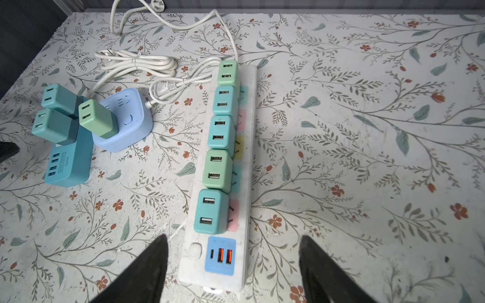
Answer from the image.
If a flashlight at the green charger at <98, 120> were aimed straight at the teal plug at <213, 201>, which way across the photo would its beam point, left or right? Right
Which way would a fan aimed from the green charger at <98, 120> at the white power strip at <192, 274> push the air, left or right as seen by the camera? Right
